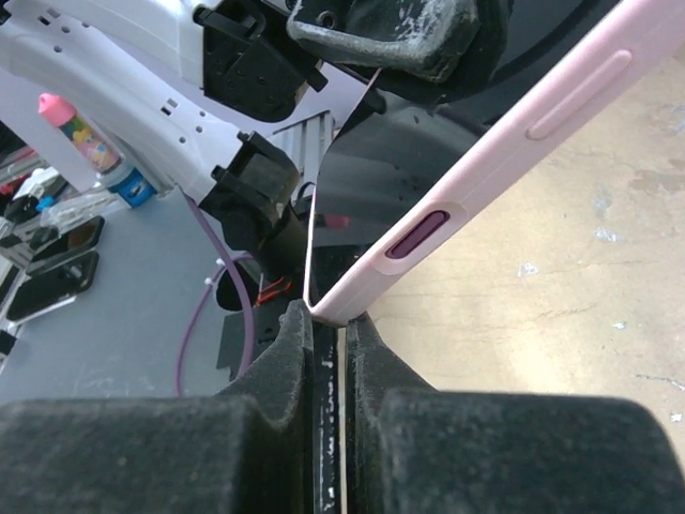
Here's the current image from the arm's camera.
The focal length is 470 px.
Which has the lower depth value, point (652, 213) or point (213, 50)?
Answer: Point (213, 50)
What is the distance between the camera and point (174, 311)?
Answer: 55.5 cm
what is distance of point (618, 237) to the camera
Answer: 38.3 cm
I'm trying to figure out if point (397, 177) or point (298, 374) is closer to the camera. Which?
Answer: Point (298, 374)
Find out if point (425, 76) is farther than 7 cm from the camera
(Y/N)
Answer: Y
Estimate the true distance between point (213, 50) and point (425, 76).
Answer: 21.1 cm
